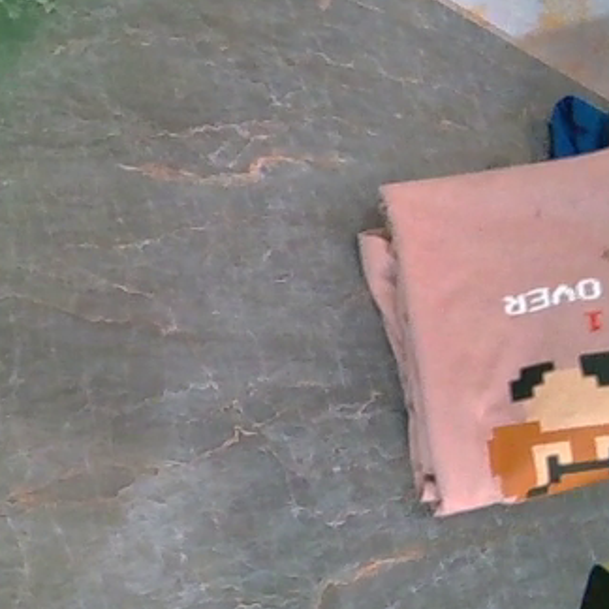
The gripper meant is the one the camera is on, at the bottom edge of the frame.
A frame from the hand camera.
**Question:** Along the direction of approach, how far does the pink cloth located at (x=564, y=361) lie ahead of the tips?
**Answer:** ~318 mm

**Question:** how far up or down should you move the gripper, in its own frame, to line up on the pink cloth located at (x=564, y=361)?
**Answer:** 134 mm down

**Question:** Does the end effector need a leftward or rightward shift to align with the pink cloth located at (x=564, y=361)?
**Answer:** right

